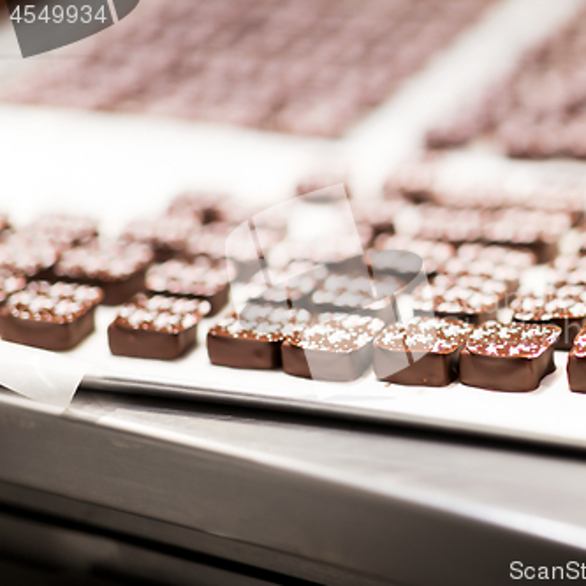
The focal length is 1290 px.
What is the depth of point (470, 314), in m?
0.366
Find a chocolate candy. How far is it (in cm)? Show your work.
Location: (331, 347)
Opposite edges: (282, 363), (384, 324)
Size in the image = √((384 − 282)² + (363 − 324)²) = 109 px
Real size ≈ 2.9 cm
Distance = focal length × real size / size in the image = 1290 × 2.9 / 109 = 34.3 cm
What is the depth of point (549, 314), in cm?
36.1
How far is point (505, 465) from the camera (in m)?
0.298
